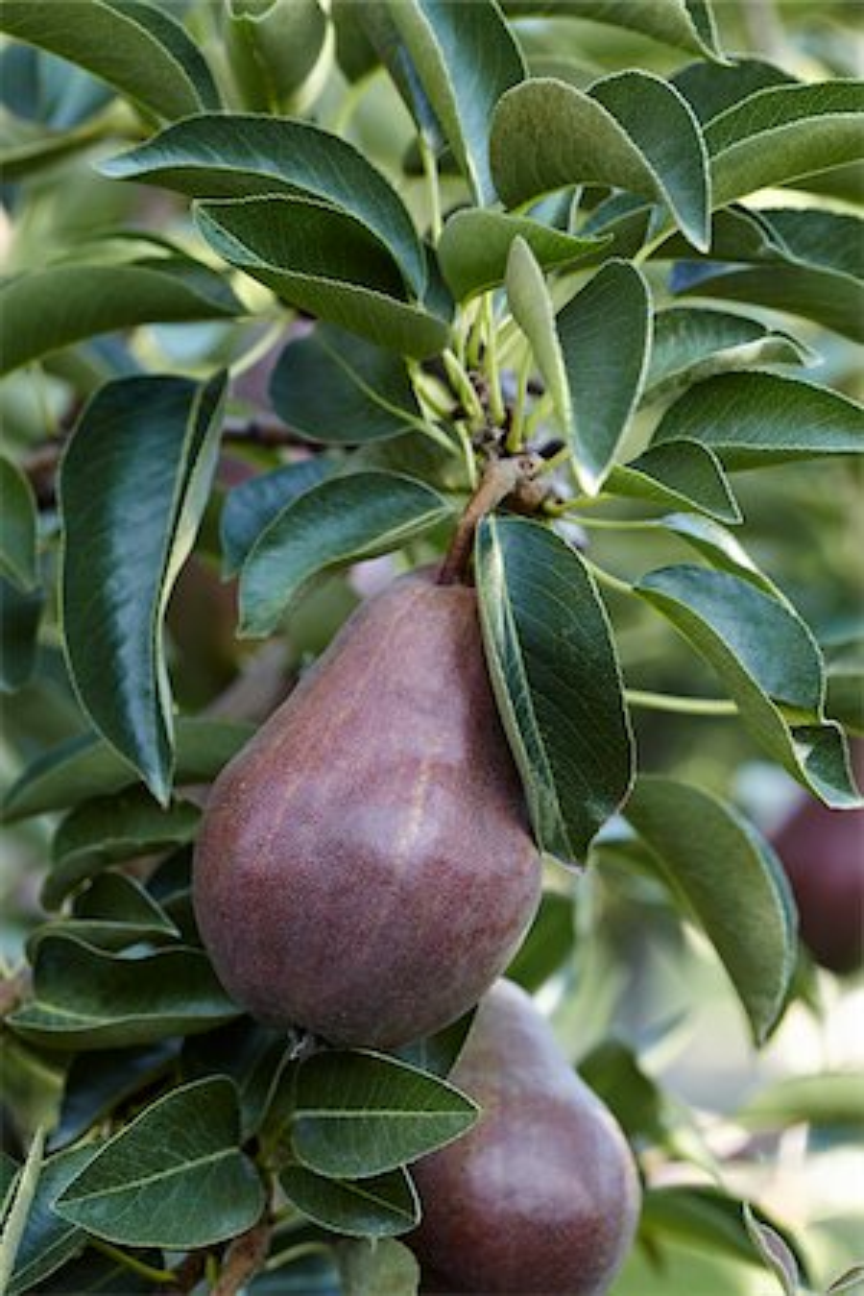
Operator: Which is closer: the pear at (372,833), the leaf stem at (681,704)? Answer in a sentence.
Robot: The pear sits closer.
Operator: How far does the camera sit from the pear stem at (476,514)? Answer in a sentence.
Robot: It's about 69.0 centimeters away.
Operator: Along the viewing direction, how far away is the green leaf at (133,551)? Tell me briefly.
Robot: Estimated at 74.4 centimeters.
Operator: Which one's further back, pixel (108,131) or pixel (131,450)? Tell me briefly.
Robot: Looks like pixel (108,131).
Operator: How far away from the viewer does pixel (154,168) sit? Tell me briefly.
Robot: Maybe 68.1 centimeters.
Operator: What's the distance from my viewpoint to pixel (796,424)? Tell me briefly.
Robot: Roughly 69.2 centimeters.
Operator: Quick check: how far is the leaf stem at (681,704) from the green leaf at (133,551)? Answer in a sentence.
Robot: The distance is about 12.0 centimeters.
